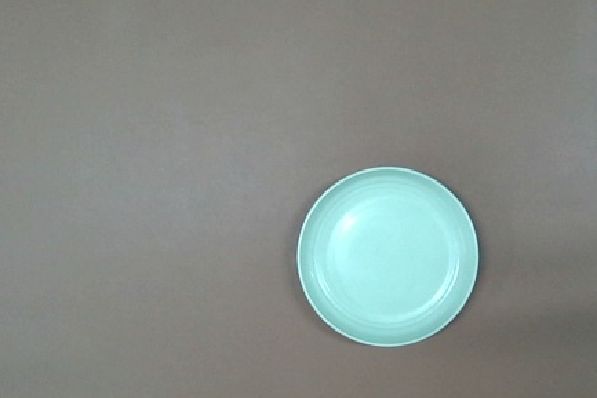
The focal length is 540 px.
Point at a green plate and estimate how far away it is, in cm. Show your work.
Pixel: (386, 249)
Edges: (298, 256), (477, 256)
Size in the image = 477 - 298 = 179 px
Real size ≈ 19.9 cm
Depth = focal length * real size / size in the image = 540 * 19.9 / 179 = 60.0 cm
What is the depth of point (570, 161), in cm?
59.9
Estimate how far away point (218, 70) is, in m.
0.61
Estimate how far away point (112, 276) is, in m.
0.64
